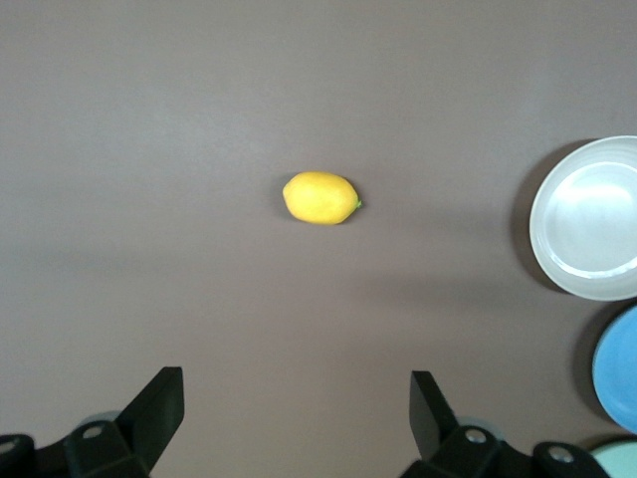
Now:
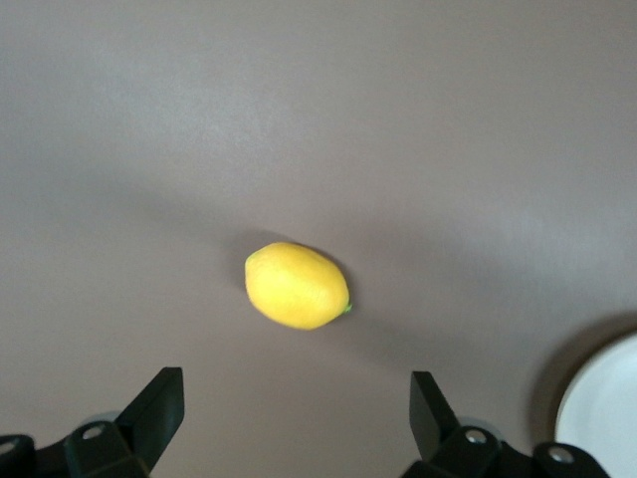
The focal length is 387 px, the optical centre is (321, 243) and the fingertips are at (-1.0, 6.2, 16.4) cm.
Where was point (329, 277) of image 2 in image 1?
[339, 182]
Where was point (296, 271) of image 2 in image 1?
[315, 182]
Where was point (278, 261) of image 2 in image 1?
[303, 180]
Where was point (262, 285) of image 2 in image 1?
[297, 199]
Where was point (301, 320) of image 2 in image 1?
[327, 215]
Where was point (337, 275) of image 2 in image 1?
[344, 181]
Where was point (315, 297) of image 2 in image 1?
[332, 195]
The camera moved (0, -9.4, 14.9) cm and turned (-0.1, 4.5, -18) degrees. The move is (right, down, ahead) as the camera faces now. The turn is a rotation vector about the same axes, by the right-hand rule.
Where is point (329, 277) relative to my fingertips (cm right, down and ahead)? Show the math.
Match in image 1: (339, 182)
Lens distortion: small
Without the rotation = (339, 182) rotated by (0.1, -4.5, 18) degrees = (327, 185)
Disparity in y = 185 - 277 = -92 px
Pixels from centre = 185 - 243 = -58 px
Depth = (focal length × move down - pixels from centre × move ahead) / disparity = (387 × (-9.4) - (-58) × 14.9) / (-92) = (-3637.8 - (-864.2)) / (-92) = -2773.6 / (-92) = 30.1 cm
Right of the camera = (x - centre x) × depth / focal length = (329 - 321) × 30.1 / 387 = 0.6 cm
Down from the camera = (y - centre y) × depth / focal length = (277 - 243) × 30.1 / 387 = 2.6 cm
Offset = (right, down, depth) - fingertips = (0.6, 2.6, 30.1) - (-1.0, 6.2, 16.4) = (1.6, -3.6, 13.7) cm
Would the fingertips close on that exact spot? no
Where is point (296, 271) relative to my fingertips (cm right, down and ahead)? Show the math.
Match in image 1: (315, 182)
Lens distortion: small
Without the rotation = (315, 182) rotated by (0.1, -4.5, 18) degrees = (304, 178)
Disparity in y = 178 - 271 = -93 px
Pixels from centre = 178 - 243 = -65 px
Depth = (focal length × move down - pixels from centre × move ahead) / disparity = (387 × (-9.4) - (-65) × 14.9) / (-93) = (-3637.8 - (-968.5)) / (-93) = -2669.3 / (-93) = 28.7 cm
Right of the camera = (x - centre x) × depth / focal length = (296 - 321) × 28.7 / 387 = -1.9 cm
Down from the camera = (y - centre y) × depth / focal length = (271 - 243) × 28.7 / 387 = 2.1 cm
Offset = (right, down, depth) - fingertips = (-1.9, 2.1, 28.7) - (-1.0, 6.2, 16.4) = (-0.9, -4.1, 12.3) cm
Would the fingertips close on that exact spot? no
